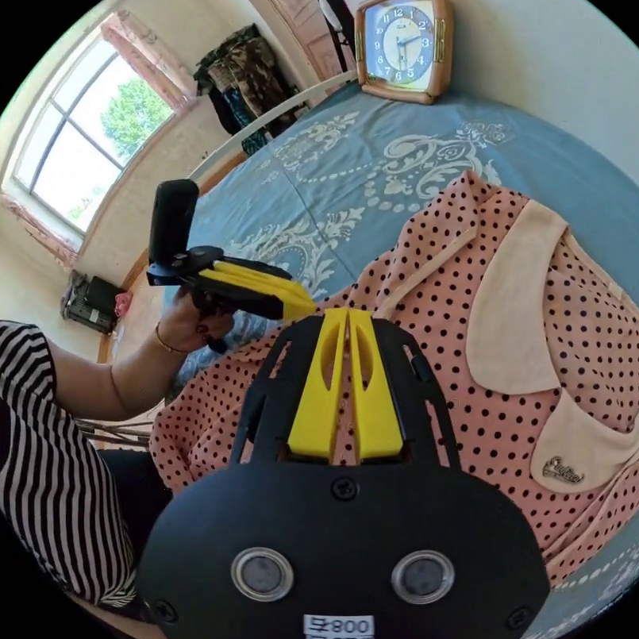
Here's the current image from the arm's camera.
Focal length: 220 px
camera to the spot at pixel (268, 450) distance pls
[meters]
Depth: 0.060 meters.
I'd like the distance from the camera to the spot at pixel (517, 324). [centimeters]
Maybe 17.3 centimeters.
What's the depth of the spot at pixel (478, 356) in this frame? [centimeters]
Its depth is about 18.5 centimeters.
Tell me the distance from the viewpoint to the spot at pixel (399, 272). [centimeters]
It's about 24.5 centimeters away.
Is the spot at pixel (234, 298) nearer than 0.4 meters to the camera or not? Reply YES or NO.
YES
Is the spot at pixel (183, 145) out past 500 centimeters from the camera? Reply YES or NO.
NO
